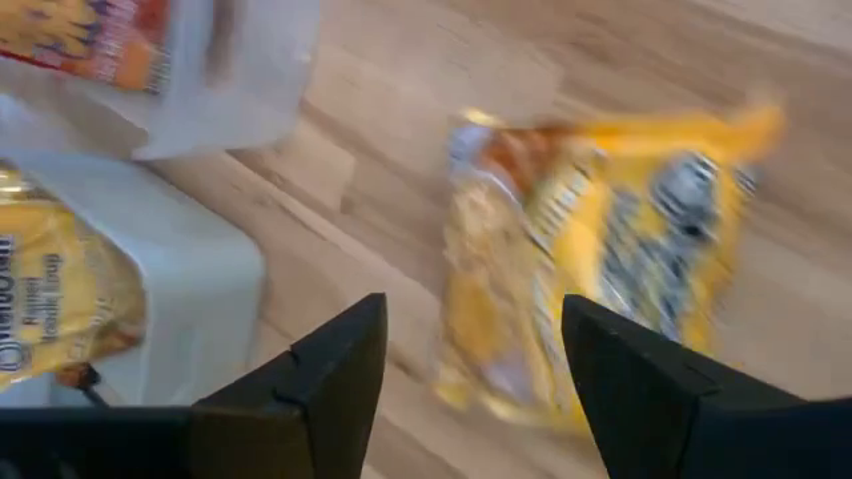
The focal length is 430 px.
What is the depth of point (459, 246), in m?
0.17
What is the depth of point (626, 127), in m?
0.15
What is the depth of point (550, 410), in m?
0.17
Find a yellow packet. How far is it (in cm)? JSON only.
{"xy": [599, 260], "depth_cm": 15.5}
